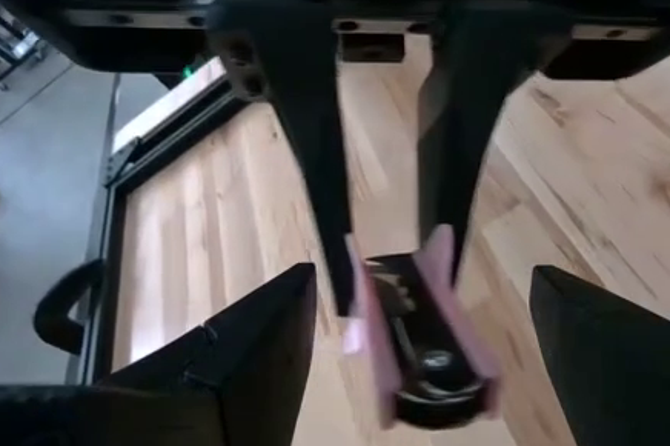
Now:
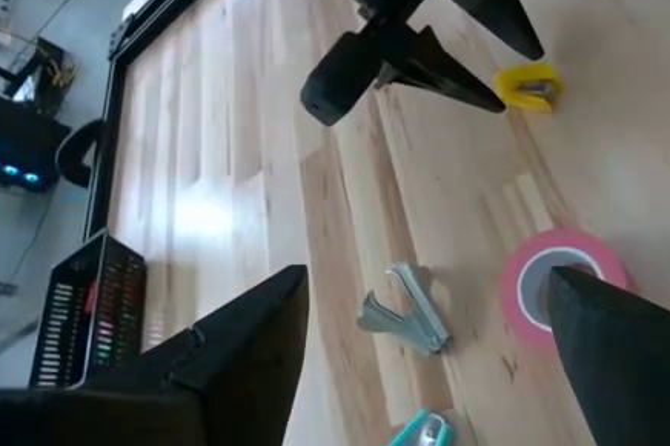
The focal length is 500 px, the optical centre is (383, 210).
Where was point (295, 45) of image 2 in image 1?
[401, 167]
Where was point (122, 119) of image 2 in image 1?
[123, 258]
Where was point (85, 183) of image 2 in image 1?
[75, 345]
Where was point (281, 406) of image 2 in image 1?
on the gripper
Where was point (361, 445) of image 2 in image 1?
out of view
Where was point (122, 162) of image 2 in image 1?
[129, 314]
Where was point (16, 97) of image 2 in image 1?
out of view
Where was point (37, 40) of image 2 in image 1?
out of view
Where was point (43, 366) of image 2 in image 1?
out of view
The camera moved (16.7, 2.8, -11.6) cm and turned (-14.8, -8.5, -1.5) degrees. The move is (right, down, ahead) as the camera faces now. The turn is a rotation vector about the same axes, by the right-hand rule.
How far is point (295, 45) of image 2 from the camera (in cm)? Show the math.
Same point in image 1: (401, 167)
Lens distortion: small
Without the rotation = (401, 167) rotated by (14.8, 8.5, 1.5) degrees = (483, 30)
Shift in x = 483 - 295 = 188 px
Pixels from centre = 483 - 383 = 100 px
Depth = (focal length * move right - pixels from centre * move ahead) / shift = (500 * 16.7 - 100 * (-11.6)) / 188 = (8350 - (-1160)) / 188 = 9510 / 188 = 50.6 cm
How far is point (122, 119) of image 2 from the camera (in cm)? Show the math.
Same point in image 1: (123, 258)
Lens distortion: small
Without the rotation = (123, 258) rotated by (14.8, 8.5, 1.5) degrees = (210, 123)
Shift in x = 210 - 122 = 88 px
Pixels from centre = 210 - 383 = -173 px
Depth = (focal length * move right - pixels from centre * move ahead) / shift = (500 * 16.7 - (-173) * (-11.6)) / 88 = (8350 - 2006.8) / 88 = 6343.2 / 88 = 72.1 cm
